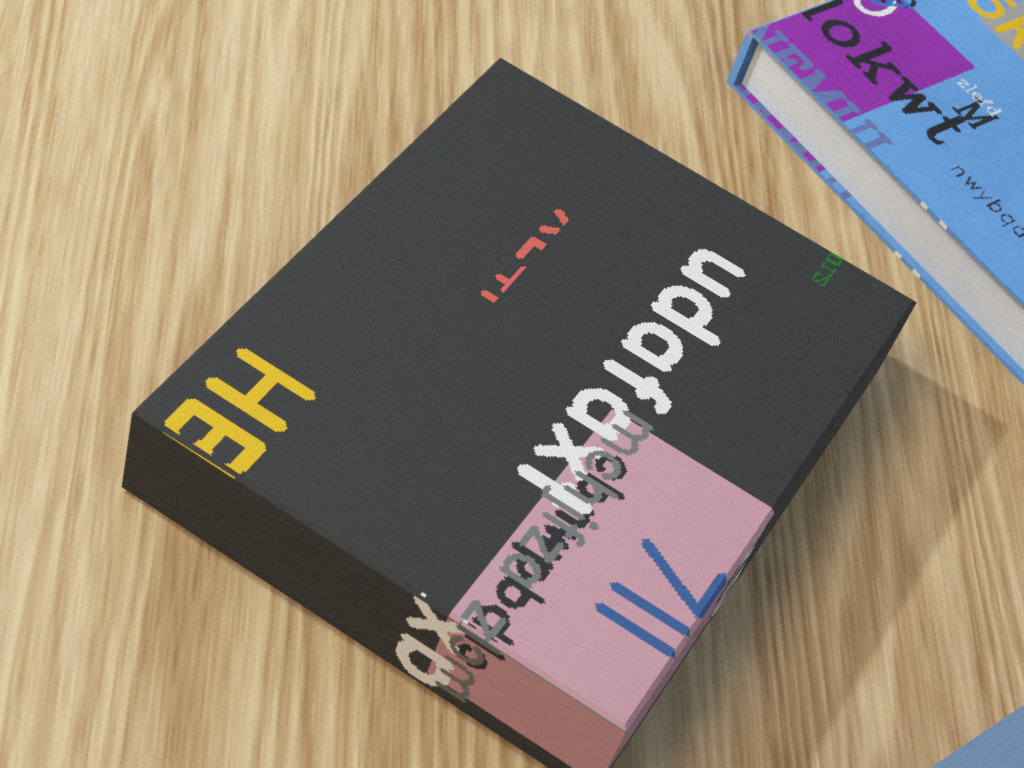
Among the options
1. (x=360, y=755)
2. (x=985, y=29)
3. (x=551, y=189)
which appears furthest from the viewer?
(x=985, y=29)

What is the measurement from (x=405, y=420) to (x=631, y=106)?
12.1cm

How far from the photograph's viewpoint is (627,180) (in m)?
0.389

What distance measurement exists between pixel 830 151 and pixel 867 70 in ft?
0.063

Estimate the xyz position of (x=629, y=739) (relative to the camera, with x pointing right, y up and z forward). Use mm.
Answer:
(19, -57, 335)

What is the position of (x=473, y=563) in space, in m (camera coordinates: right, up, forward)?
(-0.006, -0.028, 0.327)

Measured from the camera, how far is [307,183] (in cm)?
40.1

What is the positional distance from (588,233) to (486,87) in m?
0.039

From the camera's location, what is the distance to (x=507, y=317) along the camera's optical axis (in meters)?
0.361

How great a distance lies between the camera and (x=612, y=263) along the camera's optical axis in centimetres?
37.5

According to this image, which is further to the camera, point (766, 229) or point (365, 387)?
point (766, 229)

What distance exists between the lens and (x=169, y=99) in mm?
407

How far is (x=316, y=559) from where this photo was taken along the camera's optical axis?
1.081 feet

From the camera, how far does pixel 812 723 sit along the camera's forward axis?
0.349 meters

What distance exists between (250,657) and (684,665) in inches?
2.86

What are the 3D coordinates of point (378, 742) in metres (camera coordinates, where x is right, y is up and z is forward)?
(-0.021, -0.056, 0.328)

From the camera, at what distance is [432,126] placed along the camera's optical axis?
0.387 meters

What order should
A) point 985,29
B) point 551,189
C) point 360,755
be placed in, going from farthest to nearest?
point 985,29
point 551,189
point 360,755

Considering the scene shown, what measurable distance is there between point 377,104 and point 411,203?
0.172 feet

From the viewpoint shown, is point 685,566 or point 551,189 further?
point 551,189

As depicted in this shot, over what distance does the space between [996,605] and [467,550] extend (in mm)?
105

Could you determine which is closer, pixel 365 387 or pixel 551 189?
pixel 365 387

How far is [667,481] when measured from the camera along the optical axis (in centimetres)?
34.6
